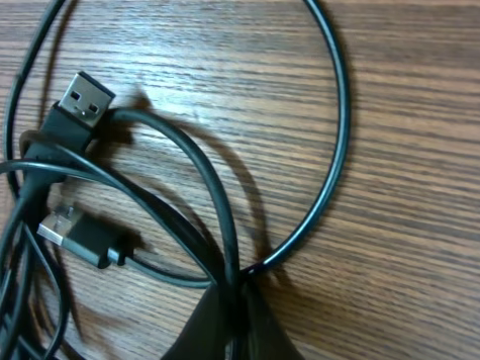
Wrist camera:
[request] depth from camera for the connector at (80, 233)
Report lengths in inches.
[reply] 4 inches
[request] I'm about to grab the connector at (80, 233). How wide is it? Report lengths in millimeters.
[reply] 13 millimeters
